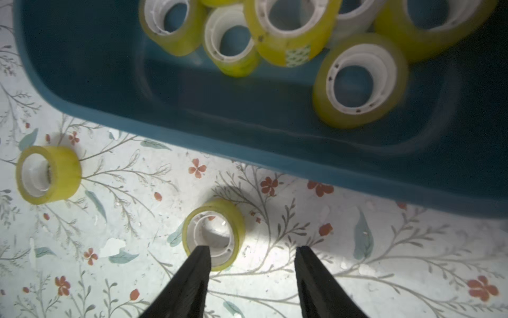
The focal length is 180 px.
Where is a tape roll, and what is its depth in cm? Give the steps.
Location: (367, 50)
Edge pixels: (331, 50), (385, 114)
Span in the image = √((385 - 331)² + (114 - 50)²) = 84 px
True span ≈ 4.5 cm
Depth = focal length · true span / span in the image = 180 · 4.5 / 84 = 9.6 cm
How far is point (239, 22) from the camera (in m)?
0.125
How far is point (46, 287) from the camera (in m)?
0.177
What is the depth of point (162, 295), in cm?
6.4
